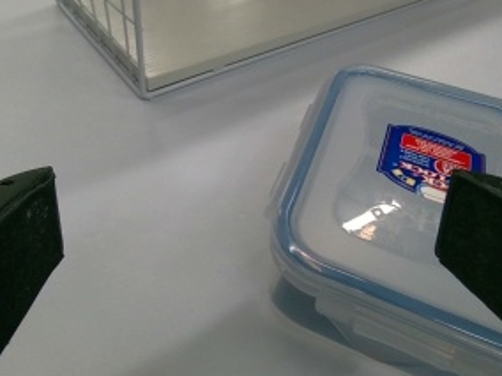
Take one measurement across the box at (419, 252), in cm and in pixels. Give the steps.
Actual size ≈ 12.1 cm
Edge pixels: (397, 360), (454, 87)
Size in the image = √((454 - 397)² + (360 - 87)²) = 279 px
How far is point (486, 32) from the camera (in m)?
0.332
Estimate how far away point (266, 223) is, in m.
0.187
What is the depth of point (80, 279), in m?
0.162
